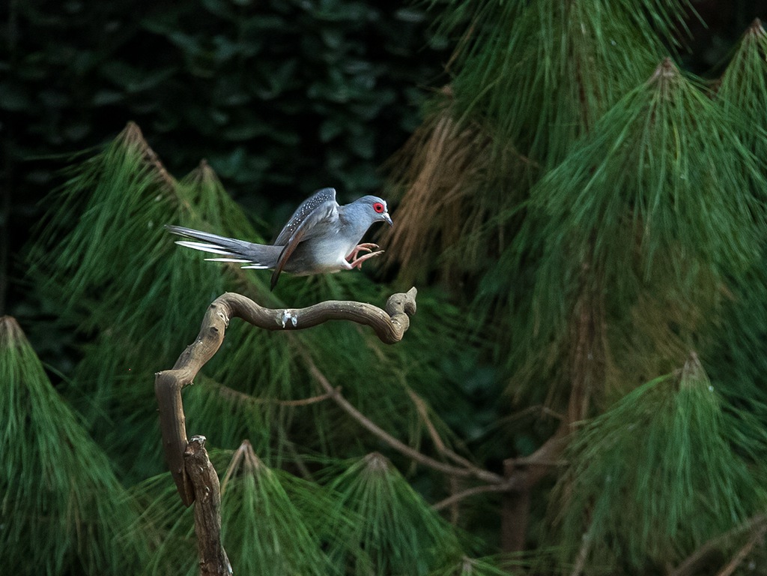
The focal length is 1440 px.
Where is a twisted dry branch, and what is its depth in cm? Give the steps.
Pixel: (264, 320)
Edges: (161, 408), (414, 288)
Size in the image = √((414 - 161)² + (408 - 288)²) = 280 px
Real size ≈ 22.9 cm
Distance = focal length · real size / size in the image = 1440 · 22.9 / 280 = 117.8 cm
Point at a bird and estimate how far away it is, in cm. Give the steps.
Pixel: (302, 238)
Edges: (177, 244), (392, 225)
Size in the image = √((392 - 177)² + (244 - 225)²) = 216 px
Real size ≈ 19.7 cm
Distance = focal length · real size / size in the image = 1440 · 19.7 / 216 = 131.3 cm
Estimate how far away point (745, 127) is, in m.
1.581
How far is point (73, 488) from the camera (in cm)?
162.8
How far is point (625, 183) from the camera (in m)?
1.601
